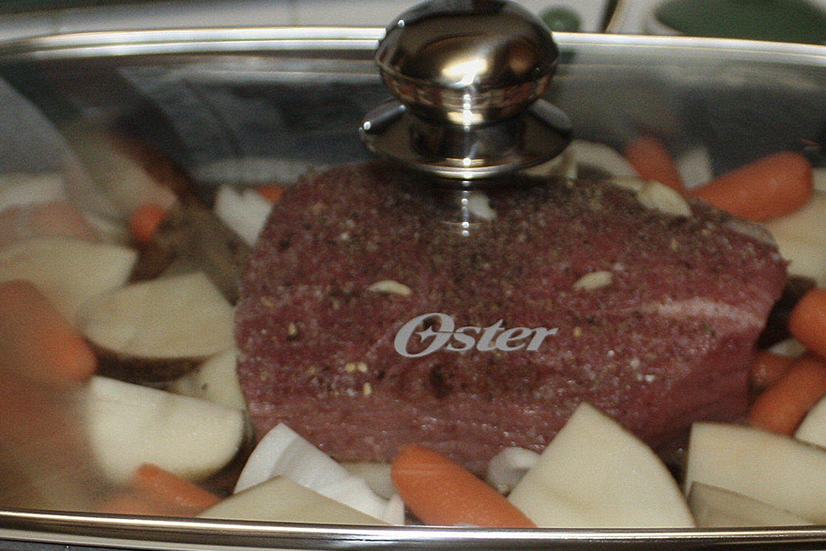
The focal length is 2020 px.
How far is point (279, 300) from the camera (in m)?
0.545
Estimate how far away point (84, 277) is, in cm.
58.0
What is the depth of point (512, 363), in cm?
53.1
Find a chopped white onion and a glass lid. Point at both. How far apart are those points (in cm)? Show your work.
Chopped white onion: pixel (313, 474), depth ≈ 52.6 cm
Glass lid: pixel (460, 292), depth ≈ 53.8 cm
Difference in the image plane ≈ 6.2 cm
Depth difference = 53.8 - 52.6 = 1.2 cm
Distance = √(difference in the image plane² + depth difference²) = √(6.2² + 1.2²) = 6.3 cm
